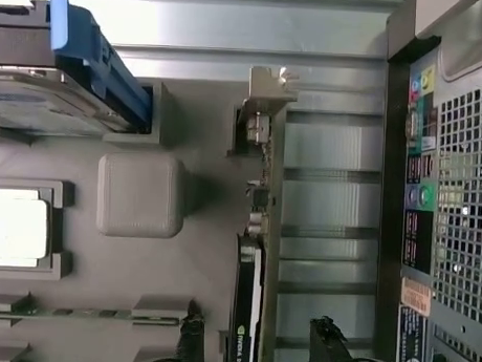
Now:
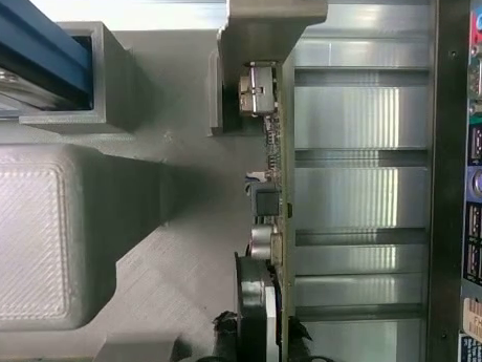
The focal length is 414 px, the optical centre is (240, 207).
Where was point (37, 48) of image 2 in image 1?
[129, 98]
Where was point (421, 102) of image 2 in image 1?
[377, 137]
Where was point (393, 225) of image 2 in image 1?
[355, 225]
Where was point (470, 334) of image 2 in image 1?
[406, 303]
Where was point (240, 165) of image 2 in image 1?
[243, 176]
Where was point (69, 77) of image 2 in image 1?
[140, 113]
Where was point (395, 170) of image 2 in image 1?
[357, 185]
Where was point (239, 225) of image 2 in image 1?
[240, 217]
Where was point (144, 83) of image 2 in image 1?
[180, 115]
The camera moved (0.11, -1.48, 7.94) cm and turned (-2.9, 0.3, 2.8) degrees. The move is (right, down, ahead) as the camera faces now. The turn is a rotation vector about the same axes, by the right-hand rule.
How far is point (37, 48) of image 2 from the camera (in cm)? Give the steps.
Match in image 1: (129, 98)
Lens distortion: small
Without the rotation = (129, 98) rotated by (2.9, -0.3, -2.8) degrees = (119, 81)
Disparity in x = 119 - 37 = 82 px
Pixels from centre = 119 - 240 = -121 px
Depth = (focal length × move right - pixels from centre × move ahead) / disparity = (414 × 0.11 - (-121) × 7.94) / 82 = (45.54 - (-960.74)) / 82 = 1006.28 / 82 = 12.3 cm
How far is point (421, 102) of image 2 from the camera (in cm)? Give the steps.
Match in image 1: (377, 137)
Lens distortion: small
Without the rotation = (377, 137) rotated by (2.9, -0.3, -2.8) degrees = (372, 109)
Disparity in x = 372 - 421 = -49 px
Pixels from centre = 372 - 240 = 132 px
Depth = (focal length × move right - pixels from centre × move ahead) / disparity = (414 × 0.11 - 132 × 7.94) / (-49) = (45.54 - 1048.08) / (-49) = -1002.54 / (-49) = 20.5 cm
